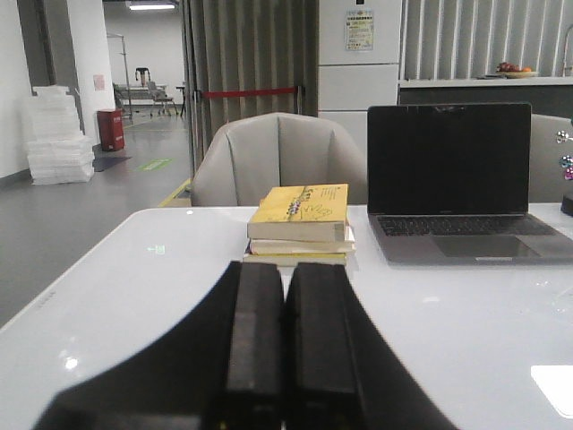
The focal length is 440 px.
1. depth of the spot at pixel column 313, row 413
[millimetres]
Approx. 70 millimetres.
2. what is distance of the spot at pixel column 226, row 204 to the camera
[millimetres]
Approx. 1157 millimetres.
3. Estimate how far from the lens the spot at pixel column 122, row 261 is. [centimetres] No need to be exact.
Approx. 69 centimetres.
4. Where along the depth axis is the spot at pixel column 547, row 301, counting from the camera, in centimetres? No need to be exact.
Approx. 54 centimetres.
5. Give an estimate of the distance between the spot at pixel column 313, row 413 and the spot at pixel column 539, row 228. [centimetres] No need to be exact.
Approx. 81 centimetres.
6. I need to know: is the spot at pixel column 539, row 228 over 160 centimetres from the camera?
No.
